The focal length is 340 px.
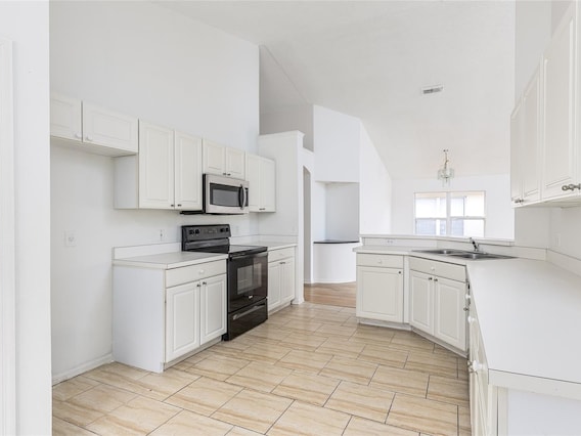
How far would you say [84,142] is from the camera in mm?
2529

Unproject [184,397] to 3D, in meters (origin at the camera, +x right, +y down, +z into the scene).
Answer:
(-0.74, 1.27, 2.41)

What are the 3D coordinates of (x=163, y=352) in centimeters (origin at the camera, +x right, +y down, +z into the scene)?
(-103, 109, 278)

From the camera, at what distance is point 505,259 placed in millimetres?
2869

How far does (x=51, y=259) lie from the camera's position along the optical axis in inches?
102

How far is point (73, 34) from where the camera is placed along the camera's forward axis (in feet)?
8.93

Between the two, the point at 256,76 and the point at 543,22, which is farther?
the point at 256,76

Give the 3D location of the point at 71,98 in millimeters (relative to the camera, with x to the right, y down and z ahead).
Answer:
(-1543, -840, 2430)

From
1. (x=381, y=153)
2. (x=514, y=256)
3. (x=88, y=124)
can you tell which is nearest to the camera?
(x=88, y=124)

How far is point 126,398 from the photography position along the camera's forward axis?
2408 mm

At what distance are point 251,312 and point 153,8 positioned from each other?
3326 millimetres

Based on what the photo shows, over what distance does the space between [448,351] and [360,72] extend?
427cm

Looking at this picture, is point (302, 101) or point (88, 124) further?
point (302, 101)

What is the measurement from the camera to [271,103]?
21.6 feet

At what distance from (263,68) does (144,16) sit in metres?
2.63

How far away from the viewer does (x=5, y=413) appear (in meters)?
1.58

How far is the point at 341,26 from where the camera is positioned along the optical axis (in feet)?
14.3

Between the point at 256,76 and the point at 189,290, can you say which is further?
the point at 256,76

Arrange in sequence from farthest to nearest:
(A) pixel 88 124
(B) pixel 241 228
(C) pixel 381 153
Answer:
(C) pixel 381 153 > (B) pixel 241 228 > (A) pixel 88 124

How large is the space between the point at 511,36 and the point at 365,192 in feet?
11.8

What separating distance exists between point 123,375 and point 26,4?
2552 mm

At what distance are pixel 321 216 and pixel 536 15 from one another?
475 cm

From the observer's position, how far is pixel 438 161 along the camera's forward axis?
26.5 feet
